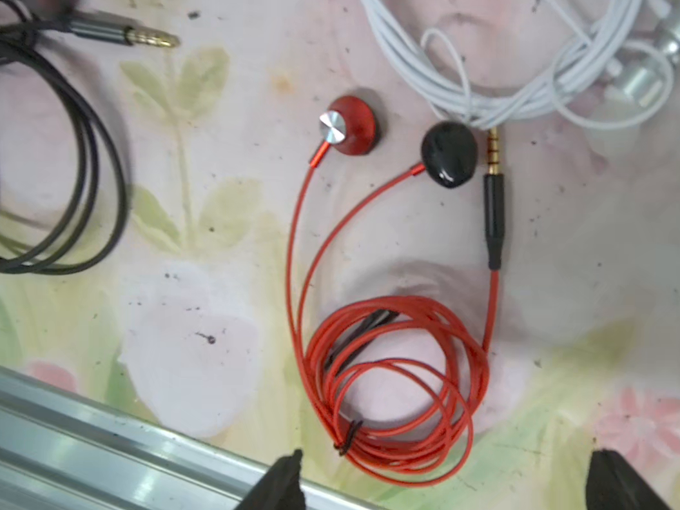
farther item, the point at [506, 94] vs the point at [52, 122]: The point at [52, 122].
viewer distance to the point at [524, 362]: 131mm.
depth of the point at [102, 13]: 152mm.
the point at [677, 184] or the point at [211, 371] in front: The point at [677, 184].
